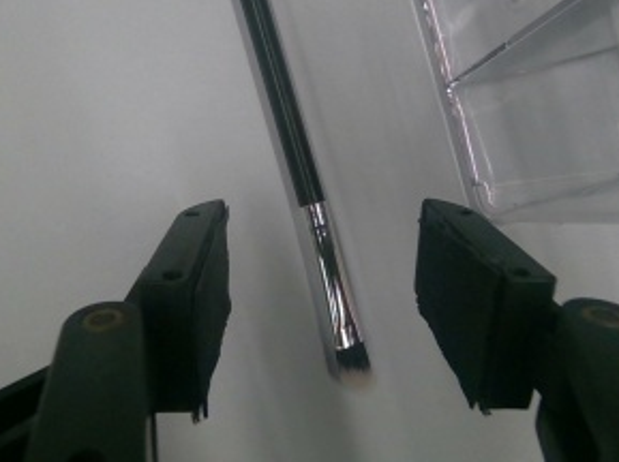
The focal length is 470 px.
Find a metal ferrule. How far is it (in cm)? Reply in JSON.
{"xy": [348, 336], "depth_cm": 13.3}
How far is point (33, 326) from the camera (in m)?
0.129
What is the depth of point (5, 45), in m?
0.130
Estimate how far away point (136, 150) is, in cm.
13.2
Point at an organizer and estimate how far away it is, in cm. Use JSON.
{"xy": [581, 35], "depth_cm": 14.0}
